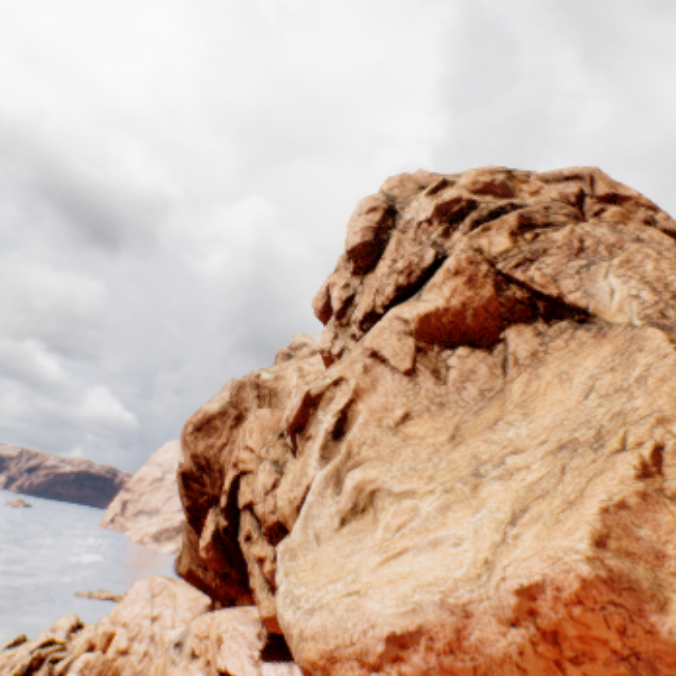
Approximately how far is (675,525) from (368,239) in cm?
1649

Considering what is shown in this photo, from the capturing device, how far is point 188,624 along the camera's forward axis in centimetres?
4281

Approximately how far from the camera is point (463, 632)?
15.0 metres

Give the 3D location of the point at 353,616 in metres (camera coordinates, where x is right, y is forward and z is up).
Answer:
(0.30, 15.40, -6.43)

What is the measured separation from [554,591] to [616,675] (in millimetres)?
2156

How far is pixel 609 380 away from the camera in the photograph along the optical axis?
20.0 metres

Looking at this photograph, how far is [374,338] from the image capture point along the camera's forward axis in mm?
23962

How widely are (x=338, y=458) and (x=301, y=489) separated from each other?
1831 millimetres

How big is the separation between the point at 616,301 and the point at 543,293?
8.21 ft

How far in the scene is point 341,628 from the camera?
50.0 ft

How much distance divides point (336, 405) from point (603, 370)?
8.75m

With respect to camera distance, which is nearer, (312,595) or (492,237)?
(312,595)

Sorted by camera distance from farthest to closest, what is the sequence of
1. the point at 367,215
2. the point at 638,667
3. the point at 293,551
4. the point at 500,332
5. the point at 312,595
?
1. the point at 367,215
2. the point at 500,332
3. the point at 293,551
4. the point at 312,595
5. the point at 638,667

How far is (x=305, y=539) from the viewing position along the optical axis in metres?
18.4

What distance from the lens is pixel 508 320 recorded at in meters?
23.9

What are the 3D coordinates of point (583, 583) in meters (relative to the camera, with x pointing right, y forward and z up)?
(5.22, 14.43, -5.18)

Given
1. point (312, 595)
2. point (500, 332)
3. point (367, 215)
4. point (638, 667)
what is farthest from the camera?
point (367, 215)

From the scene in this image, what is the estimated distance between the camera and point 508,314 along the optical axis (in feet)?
78.4

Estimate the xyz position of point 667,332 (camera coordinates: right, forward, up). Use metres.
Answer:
(10.85, 21.55, 0.33)

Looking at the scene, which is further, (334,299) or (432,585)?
(334,299)

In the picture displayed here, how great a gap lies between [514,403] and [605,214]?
52.7 feet

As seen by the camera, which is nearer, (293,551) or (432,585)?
(432,585)

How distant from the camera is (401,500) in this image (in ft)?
60.5
